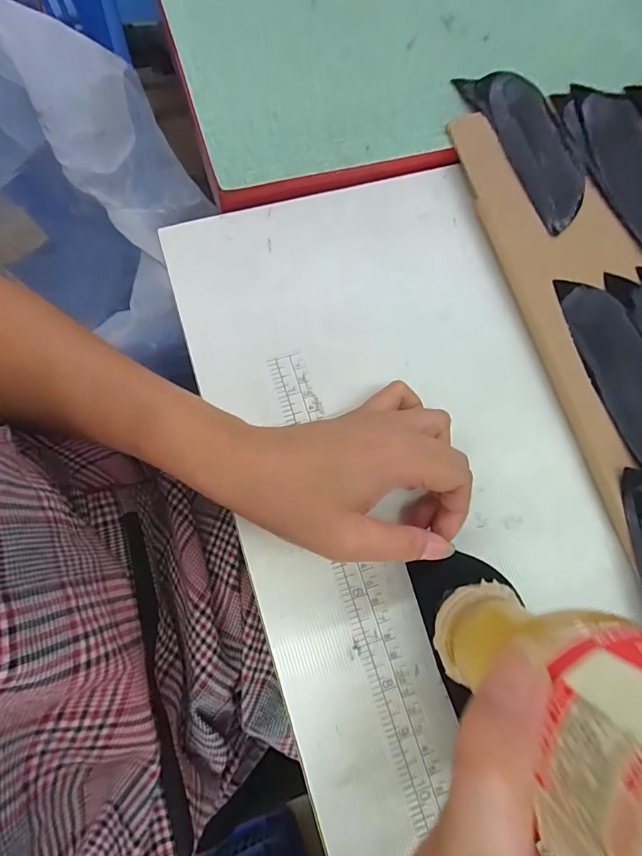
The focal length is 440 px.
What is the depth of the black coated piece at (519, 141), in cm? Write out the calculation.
Edges: (460, 78), (561, 232)
Physical size ~ 13.1 cm
Size in the image = sqrt((561 - 460)**2 + (232 - 78)**2) = 184 px
Depth = focal length * physical size / size in the image = 440 * 13.1 / 184 = 31.3 cm
